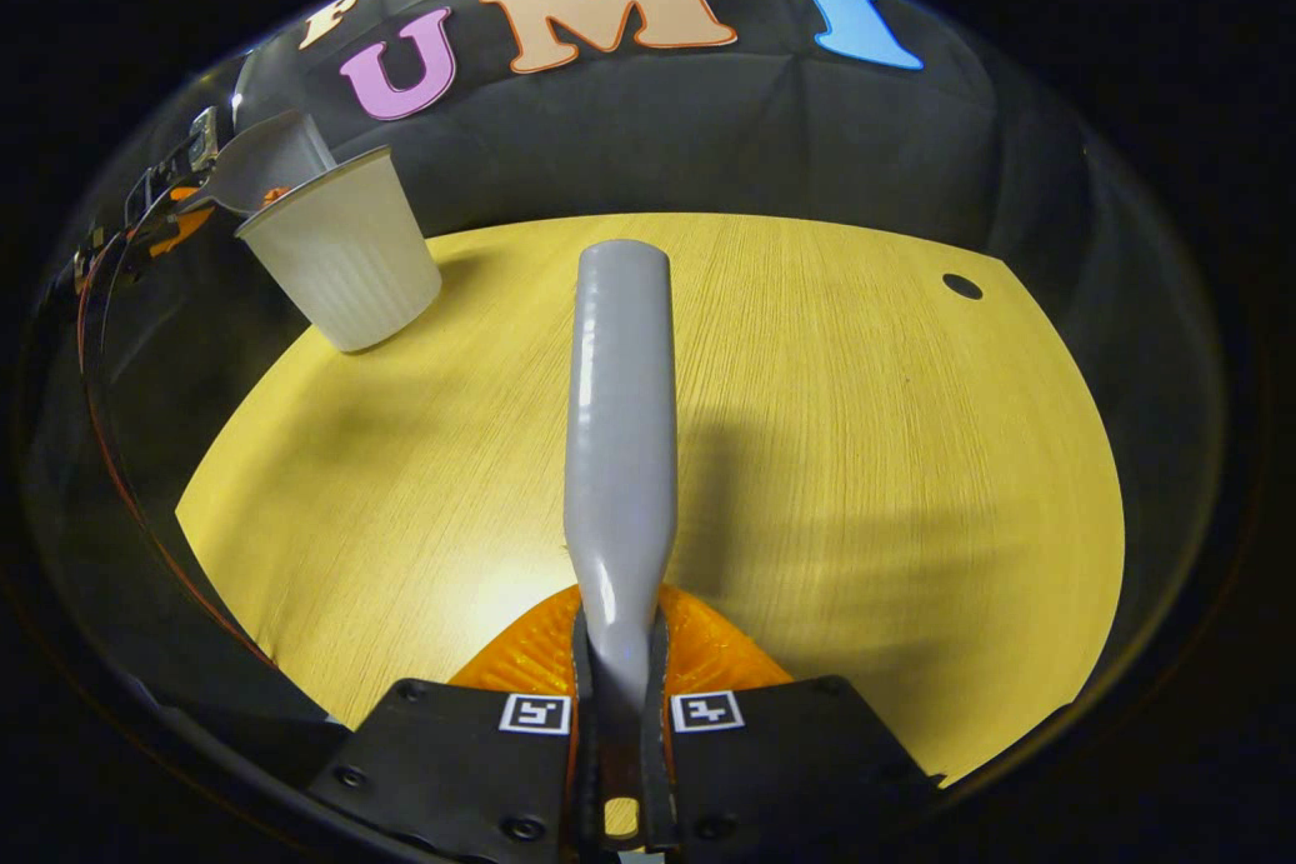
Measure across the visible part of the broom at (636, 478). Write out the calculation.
True span ≈ 3.1 cm
Opposite edges: (565, 478), (676, 478)
Apparent span = 676 - 565 = 111 px
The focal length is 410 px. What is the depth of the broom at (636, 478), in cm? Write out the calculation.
Distance from the camera = focal length × true span / apparent span = 410 × 3.1 / 111 = 11.5 cm
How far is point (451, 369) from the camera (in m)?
0.280
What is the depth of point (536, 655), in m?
0.095
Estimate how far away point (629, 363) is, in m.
0.117
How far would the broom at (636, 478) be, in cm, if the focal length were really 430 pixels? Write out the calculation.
Distance from the camera = focal length × true span / apparent span = 430 × 3.1 / 111 = 12.0 cm
